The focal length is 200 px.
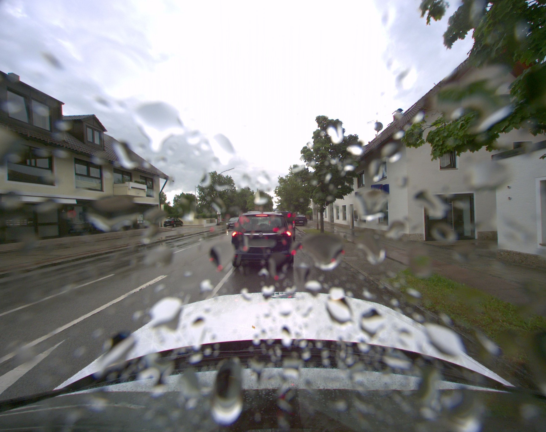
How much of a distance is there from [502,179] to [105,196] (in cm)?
2354

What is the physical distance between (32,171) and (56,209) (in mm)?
3013

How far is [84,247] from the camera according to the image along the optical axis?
1134 centimetres

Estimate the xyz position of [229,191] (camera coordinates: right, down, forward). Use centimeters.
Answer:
(-1051, -518, 4493)

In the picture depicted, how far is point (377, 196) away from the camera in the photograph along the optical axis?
45.9 ft

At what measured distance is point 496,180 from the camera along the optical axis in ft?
19.8

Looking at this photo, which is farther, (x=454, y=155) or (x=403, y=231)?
(x=403, y=231)

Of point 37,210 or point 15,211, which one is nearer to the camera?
point 15,211

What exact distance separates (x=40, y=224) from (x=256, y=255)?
609 inches

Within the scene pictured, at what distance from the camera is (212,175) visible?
143ft

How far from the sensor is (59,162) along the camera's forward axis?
13555 mm

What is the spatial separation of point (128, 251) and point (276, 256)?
29.5 feet

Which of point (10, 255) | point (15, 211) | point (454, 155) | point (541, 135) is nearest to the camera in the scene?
point (541, 135)

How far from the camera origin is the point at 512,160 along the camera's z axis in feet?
18.4

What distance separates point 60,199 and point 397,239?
20212 mm

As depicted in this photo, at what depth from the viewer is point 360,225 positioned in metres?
17.4

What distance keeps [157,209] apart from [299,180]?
17819mm

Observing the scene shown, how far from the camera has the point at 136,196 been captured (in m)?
19.1

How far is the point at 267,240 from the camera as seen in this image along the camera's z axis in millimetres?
5443

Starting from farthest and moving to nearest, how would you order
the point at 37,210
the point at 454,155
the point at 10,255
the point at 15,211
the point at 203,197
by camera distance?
the point at 203,197 → the point at 37,210 → the point at 15,211 → the point at 10,255 → the point at 454,155

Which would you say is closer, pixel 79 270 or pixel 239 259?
pixel 239 259

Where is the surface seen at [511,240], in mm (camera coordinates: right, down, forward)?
(6560, 699, 5720)

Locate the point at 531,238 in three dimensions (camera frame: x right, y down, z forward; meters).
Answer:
(6.56, 0.61, 5.25)
